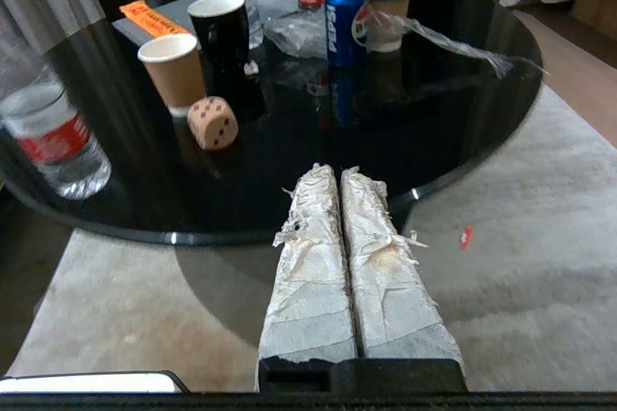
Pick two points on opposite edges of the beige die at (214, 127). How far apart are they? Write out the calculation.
Real size ≈ 6.7 cm
Opposite edges: (201, 99), (224, 148)
Apparent size = √((224 − 201)² + (148 − 99)²) = 54 px
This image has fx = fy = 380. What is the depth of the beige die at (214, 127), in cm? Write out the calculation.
Depth = focal length × real size ÷ apparent size = 380 × 6.7 ÷ 54 = 47.1 cm
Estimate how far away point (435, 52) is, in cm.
60.8
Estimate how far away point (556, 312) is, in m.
0.705
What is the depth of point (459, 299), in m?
0.745
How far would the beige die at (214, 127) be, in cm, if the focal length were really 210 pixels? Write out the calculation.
Depth = focal length × real size ÷ apparent size = 210 × 6.7 ÷ 54 = 26.1 cm
